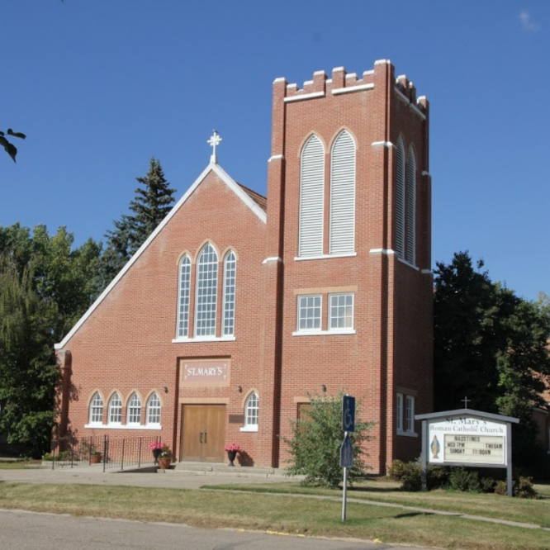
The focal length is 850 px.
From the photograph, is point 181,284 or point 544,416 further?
point 544,416

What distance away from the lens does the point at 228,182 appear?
3325 centimetres

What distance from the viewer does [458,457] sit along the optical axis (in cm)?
2366

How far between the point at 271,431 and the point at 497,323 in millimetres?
9647

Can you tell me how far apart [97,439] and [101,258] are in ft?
73.3

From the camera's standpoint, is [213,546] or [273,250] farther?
[273,250]

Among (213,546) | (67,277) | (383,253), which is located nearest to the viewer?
(213,546)

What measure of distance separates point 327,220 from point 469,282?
6.99m

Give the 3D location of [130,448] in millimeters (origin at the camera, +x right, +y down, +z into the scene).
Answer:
(-5612, 6769, 33062)

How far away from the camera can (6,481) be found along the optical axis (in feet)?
75.8

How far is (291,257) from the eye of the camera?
30469 mm

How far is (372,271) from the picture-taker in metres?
28.8

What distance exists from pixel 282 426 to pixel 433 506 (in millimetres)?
11419

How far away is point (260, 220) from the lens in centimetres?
3219

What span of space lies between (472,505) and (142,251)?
19.5 meters

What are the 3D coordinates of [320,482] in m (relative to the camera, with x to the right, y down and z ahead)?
(1.19, 5.39, 22.02)

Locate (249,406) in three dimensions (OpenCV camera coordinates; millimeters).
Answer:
(-925, 4838, 31188)

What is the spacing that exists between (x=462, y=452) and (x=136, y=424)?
14.3 metres

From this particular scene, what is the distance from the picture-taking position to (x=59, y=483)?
2228cm

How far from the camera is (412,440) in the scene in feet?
98.2

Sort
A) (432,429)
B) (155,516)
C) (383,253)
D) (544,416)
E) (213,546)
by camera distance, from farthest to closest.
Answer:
(544,416) → (383,253) → (432,429) → (155,516) → (213,546)

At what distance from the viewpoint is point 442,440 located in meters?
24.0

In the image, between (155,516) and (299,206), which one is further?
(299,206)
